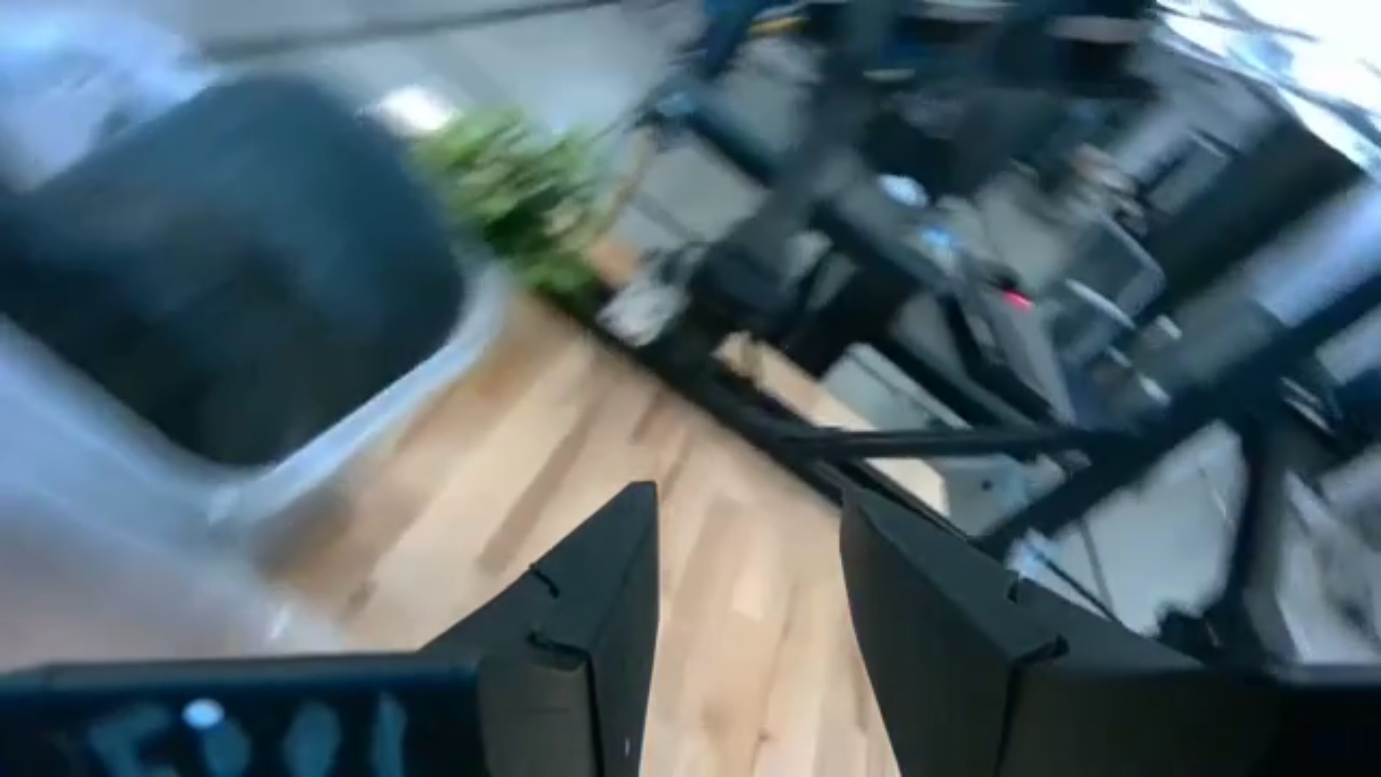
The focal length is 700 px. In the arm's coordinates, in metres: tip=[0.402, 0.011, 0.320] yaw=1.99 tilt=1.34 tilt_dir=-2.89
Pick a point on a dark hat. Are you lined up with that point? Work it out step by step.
Dark hat: pixel (238, 281)
Where the gripper would land, going straight down: below the picture
Error right in the picture: about -0.149 m
Error up in the picture: about 0.230 m
Picture right, in the arm's axes = (cos(yaw), sin(yaw)) = (cos(1.99), sin(1.99)) = (-0.407, 0.913)
Picture up, in the arm's axes = (-sin(yaw), cos(yaw)) = (-0.913, -0.407)
Move = error right * picture right + error up * picture up = -0.149 * (-0.407, 0.913) + 0.230 * (-0.913, -0.407) = (-0.149, -0.230) m
New position = tip + move = (0.402, 0.011) + (-0.149, -0.230) = (0.253, -0.219) m
Distance to move = sqrt((-0.149)^2 + (-0.230)^2) = 0.274 m
Lined up (within 0.02 m)? 0.274 >= 0.02, so no
